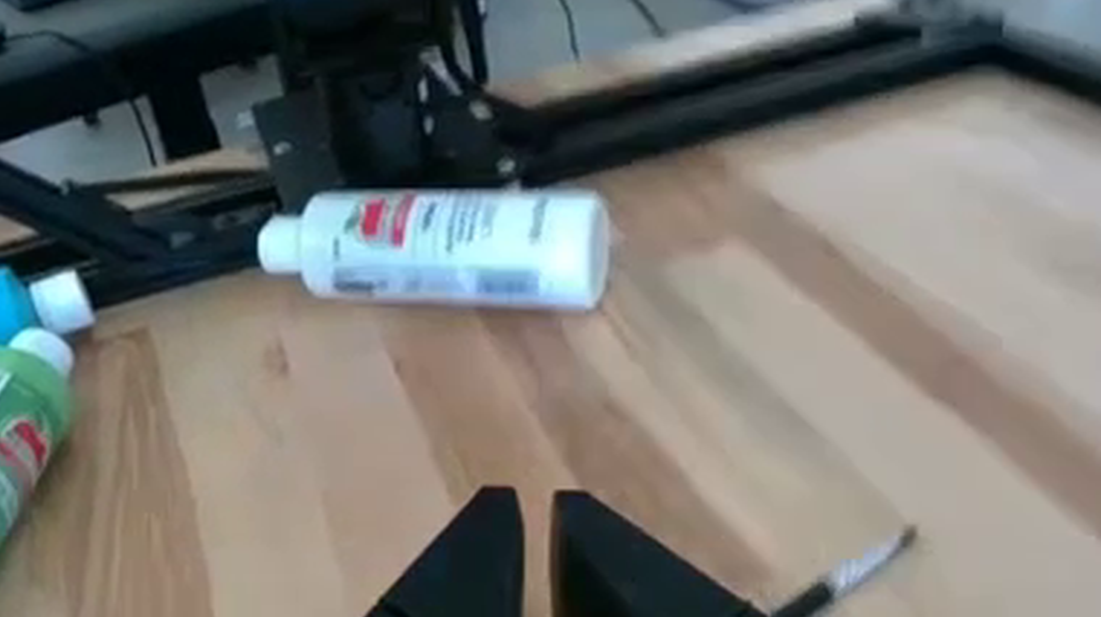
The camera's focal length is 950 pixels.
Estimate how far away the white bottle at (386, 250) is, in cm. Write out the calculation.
Physical span ≈ 16.4 cm
Opposite edges: (259, 250), (606, 250)
Apparent span = 606 − 259 = 347 px
Depth = focal length × physical span ÷ apparent span = 950 × 16.4 ÷ 347 = 44.9 cm
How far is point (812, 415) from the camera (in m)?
0.342
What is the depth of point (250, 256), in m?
0.496
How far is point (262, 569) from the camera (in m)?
0.322
